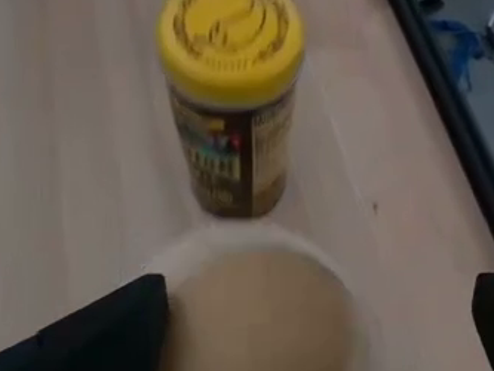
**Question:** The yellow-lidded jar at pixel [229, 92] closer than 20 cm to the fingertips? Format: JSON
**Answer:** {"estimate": true}

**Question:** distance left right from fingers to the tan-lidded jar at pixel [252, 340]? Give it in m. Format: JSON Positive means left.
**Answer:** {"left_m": 0.016}

